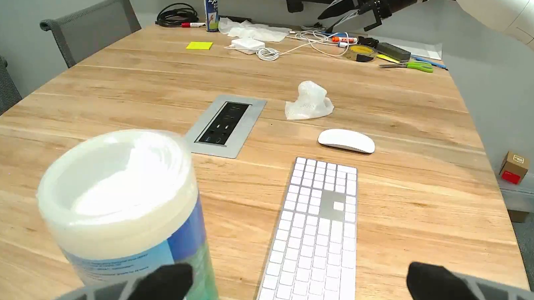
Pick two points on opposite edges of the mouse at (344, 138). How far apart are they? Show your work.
True size ≈ 11.0 cm
Endpoints: (320, 134), (374, 145)
Apparent size = √((374 − 320)² + (145 − 134)²) = 55 px
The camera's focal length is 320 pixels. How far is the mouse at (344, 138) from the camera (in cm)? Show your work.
Distance from the camera = focal length × true size ÷ apparent size = 320 × 11.0 ÷ 55 = 64.0 cm
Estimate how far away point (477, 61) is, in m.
1.27
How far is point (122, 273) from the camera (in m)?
0.20
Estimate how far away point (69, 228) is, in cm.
17.4
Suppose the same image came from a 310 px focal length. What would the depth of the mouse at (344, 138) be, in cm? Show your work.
Distance from the camera = focal length × true size ÷ apparent size = 310 × 11.0 ÷ 55 = 62.0 cm
